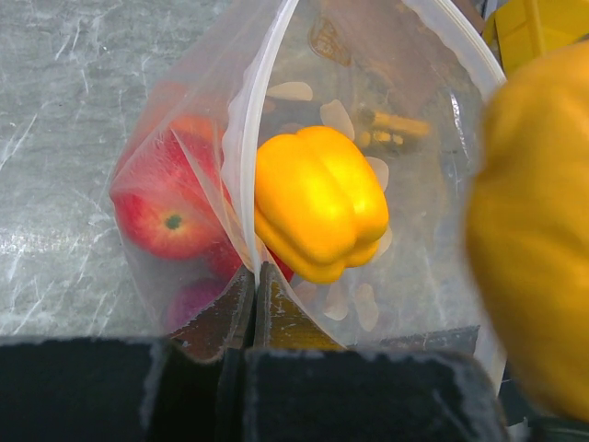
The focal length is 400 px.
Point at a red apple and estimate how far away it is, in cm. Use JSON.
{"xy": [167, 220], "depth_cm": 21.9}
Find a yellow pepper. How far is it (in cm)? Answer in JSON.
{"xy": [321, 206], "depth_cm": 20.6}
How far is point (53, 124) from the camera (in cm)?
30.4
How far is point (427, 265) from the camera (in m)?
0.450
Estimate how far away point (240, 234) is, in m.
0.133
